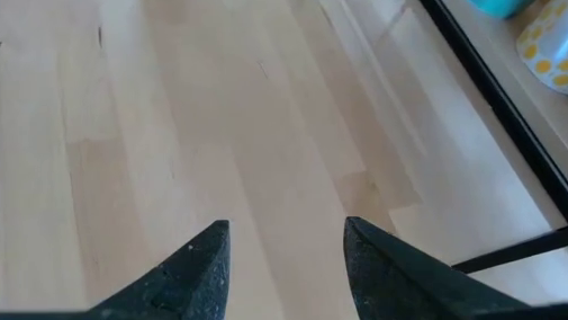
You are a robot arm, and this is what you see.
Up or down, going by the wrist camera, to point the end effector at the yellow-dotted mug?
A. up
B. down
A
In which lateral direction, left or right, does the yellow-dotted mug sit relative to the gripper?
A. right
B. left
A
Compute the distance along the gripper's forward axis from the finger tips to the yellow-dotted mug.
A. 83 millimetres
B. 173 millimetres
B
